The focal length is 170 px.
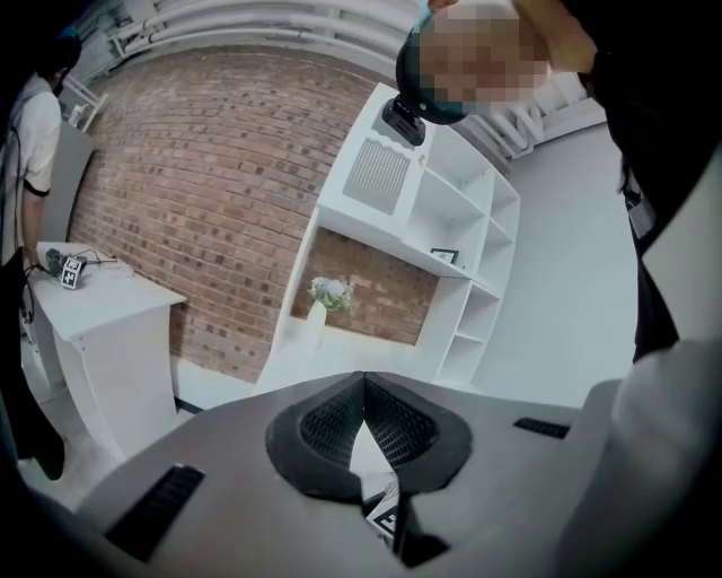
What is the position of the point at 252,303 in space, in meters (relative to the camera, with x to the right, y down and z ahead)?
(-0.515, 0.078, 0.726)

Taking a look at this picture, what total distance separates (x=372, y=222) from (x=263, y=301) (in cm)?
61.1

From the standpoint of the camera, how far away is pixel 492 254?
86.1cm

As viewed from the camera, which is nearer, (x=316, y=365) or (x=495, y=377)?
(x=316, y=365)

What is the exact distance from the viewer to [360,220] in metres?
0.503

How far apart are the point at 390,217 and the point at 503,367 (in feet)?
3.952

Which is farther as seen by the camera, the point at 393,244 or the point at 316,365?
the point at 393,244

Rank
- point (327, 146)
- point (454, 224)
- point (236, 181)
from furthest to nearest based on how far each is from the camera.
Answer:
point (454, 224) → point (327, 146) → point (236, 181)

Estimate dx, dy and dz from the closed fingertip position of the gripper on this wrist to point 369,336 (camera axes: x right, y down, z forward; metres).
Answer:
(0.034, 0.196, 0.713)

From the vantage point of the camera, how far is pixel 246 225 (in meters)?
0.677

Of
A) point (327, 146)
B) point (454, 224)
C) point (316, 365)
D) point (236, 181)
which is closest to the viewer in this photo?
point (316, 365)

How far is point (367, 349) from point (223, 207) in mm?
977

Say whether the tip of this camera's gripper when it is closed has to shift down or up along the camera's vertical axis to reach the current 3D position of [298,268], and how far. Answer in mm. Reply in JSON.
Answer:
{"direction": "up", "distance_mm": 110}

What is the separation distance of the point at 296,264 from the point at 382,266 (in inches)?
19.49

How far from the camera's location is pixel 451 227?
2.824 ft

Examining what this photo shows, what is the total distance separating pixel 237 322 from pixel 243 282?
0.198 meters

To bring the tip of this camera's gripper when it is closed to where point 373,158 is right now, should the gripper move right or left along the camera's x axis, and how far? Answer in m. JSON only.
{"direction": "right", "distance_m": 0.035}

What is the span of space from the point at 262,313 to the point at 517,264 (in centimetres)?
164.4

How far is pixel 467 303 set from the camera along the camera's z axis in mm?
950

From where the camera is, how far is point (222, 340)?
69.9 centimetres

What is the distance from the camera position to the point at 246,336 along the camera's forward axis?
28.84 inches

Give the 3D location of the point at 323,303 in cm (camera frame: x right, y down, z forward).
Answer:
(-13.8, 6.0, 61.3)

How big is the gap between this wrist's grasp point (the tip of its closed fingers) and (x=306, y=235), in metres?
0.458

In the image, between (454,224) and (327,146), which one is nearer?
(327,146)

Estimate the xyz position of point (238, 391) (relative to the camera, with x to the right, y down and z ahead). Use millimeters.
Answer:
(-634, 544, 690)

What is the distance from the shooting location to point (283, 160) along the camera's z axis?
0.677 metres

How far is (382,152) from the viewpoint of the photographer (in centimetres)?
49.5
